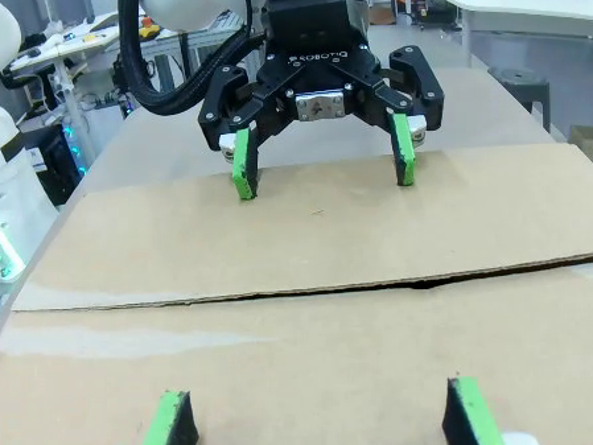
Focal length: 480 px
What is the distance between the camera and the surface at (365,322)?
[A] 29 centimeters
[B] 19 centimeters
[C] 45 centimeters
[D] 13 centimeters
B
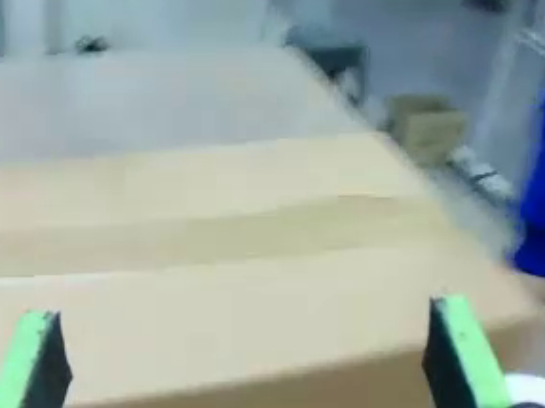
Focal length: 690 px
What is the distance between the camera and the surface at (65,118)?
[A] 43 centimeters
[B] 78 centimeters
B
